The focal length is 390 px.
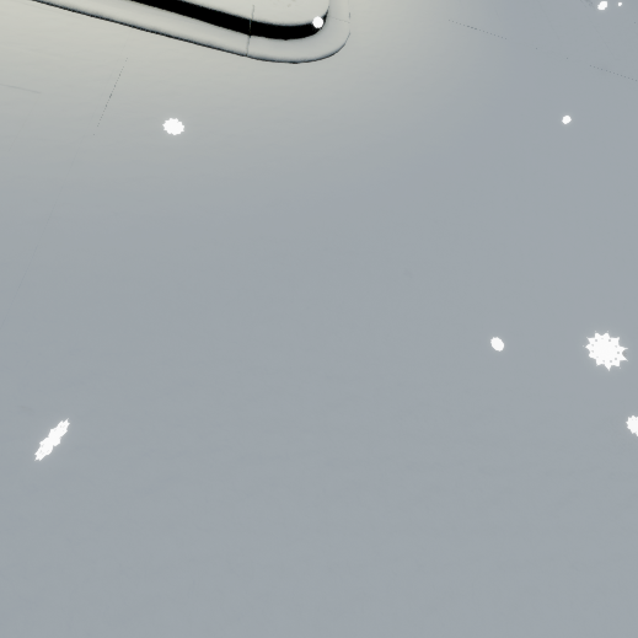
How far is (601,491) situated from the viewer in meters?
3.55

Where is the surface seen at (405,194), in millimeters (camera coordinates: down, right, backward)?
(-1437, 977, -4447)

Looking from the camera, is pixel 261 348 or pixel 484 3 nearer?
pixel 261 348

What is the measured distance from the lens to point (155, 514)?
100 inches

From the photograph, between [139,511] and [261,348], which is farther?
[261,348]

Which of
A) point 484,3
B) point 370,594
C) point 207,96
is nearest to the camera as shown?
point 370,594

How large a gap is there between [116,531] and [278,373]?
144 cm

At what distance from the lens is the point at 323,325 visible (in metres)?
3.45

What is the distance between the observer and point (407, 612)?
275 centimetres

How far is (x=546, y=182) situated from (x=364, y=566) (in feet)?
17.1

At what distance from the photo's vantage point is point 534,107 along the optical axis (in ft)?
20.4

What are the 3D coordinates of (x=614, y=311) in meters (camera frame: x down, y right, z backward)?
(-0.11, 3.35, -4.61)

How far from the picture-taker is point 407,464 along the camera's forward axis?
3.17m

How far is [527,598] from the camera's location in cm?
301

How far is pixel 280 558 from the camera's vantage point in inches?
104

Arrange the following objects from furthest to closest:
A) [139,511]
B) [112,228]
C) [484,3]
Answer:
1. [484,3]
2. [112,228]
3. [139,511]

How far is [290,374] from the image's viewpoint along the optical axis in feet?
10.4

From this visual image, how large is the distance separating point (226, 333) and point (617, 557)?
356 centimetres

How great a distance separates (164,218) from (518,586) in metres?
4.00

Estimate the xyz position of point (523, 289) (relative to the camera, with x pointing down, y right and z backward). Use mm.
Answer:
(-340, 2210, -4348)

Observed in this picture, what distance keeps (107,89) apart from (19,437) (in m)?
3.45

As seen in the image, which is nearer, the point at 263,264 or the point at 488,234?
the point at 263,264

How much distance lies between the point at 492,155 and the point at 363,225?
2.60 metres
